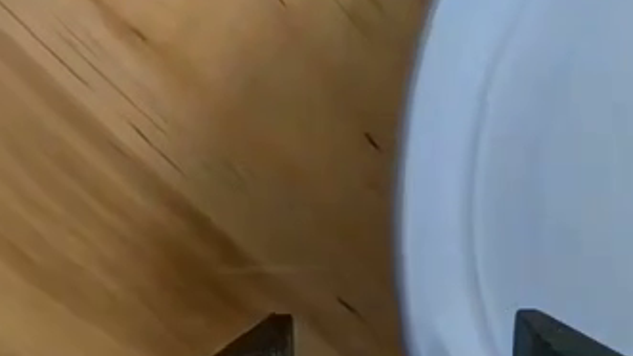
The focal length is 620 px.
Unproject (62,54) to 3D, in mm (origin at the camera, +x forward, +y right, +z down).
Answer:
(110, -43, -21)

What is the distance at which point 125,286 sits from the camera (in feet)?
0.38

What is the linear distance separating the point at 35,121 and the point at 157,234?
28 millimetres

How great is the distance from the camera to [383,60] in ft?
0.41

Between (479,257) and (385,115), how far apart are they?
0.03m

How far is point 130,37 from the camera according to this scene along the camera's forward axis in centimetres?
11.2

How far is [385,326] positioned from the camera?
12.9 centimetres

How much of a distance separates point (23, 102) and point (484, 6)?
0.08m

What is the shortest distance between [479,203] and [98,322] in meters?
0.08

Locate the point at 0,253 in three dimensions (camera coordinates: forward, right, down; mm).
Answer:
(110, -55, 13)

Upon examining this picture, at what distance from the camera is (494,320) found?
0.12m

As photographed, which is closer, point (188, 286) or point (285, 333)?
point (285, 333)

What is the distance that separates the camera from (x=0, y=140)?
109mm

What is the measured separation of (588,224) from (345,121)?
0.06 metres

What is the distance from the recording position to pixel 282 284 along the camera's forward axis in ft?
0.40

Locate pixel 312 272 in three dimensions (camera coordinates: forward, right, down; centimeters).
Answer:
(12.4, -0.1, 1.9)

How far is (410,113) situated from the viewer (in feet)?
0.35

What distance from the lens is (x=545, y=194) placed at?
12.8 cm

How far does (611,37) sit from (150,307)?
0.11 metres

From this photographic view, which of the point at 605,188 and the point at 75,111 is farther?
the point at 605,188
